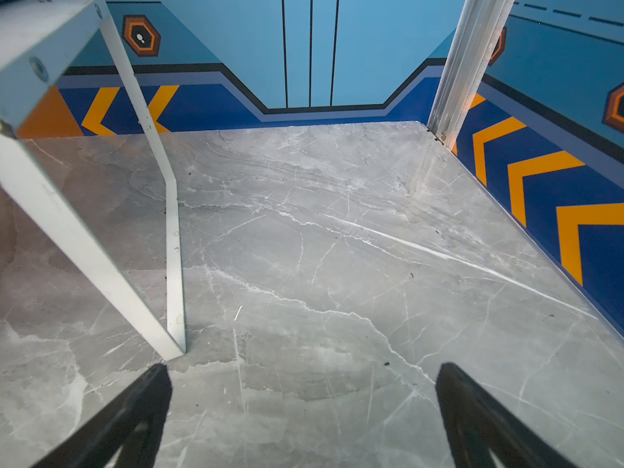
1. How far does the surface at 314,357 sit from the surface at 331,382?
1.9 cm
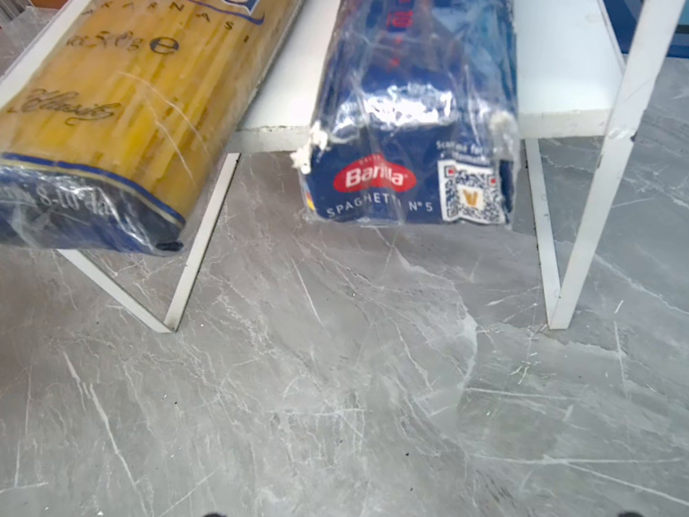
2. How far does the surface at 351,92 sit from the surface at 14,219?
11.5 cm
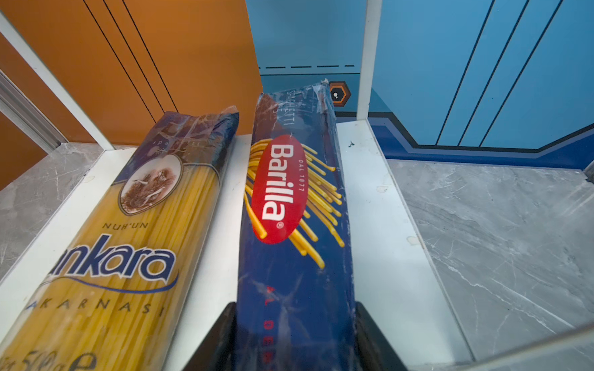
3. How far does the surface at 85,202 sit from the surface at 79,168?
44.6 cm
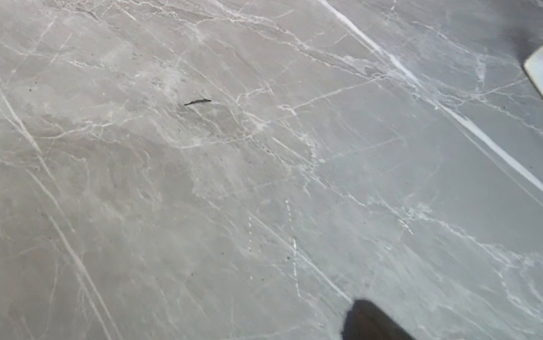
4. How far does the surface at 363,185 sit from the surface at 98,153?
13.4 cm
